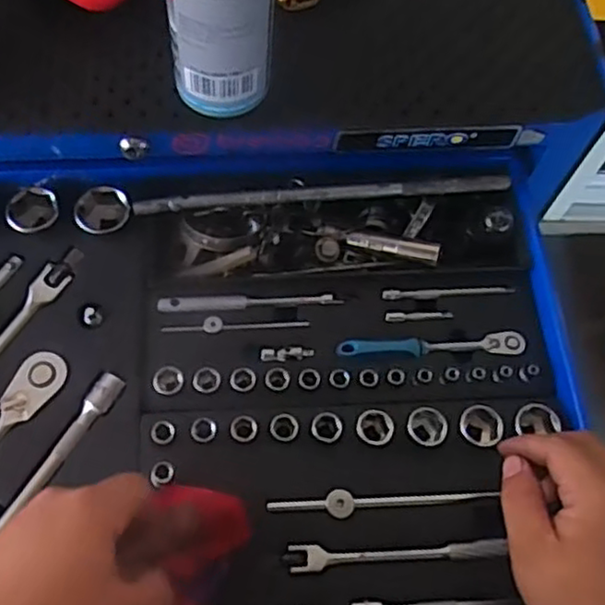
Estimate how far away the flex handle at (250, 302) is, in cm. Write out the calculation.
Edge pixels: (156, 307), (341, 300)
Real size ≈ 13.5 cm
Size in the image = √((341 - 156)² + (307 - 300)²) = 185 px
Focal length ≈ 700 px
Depth = focal length × real size / size in the image = 700 × 13.5 / 185 = 51.1 cm
